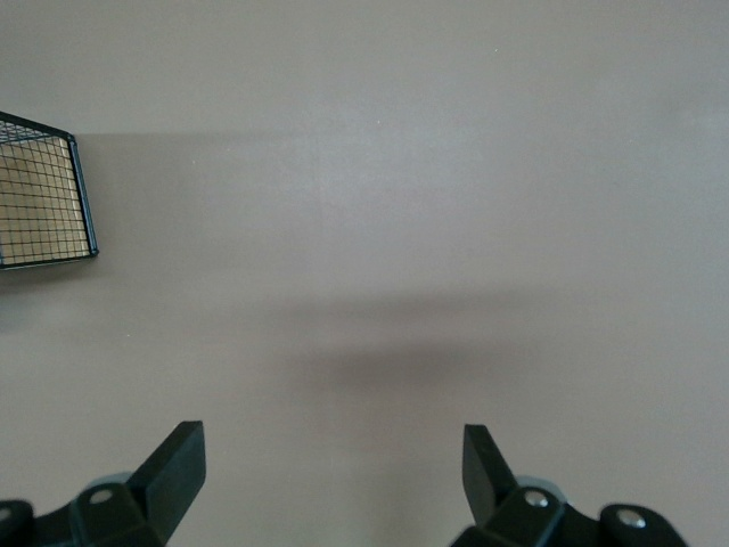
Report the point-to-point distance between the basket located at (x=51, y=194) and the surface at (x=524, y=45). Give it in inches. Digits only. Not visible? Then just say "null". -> 24
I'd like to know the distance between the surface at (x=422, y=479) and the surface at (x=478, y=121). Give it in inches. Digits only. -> 19
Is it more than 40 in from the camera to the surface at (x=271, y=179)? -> no
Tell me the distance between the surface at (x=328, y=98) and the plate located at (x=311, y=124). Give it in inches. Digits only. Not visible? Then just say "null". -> null
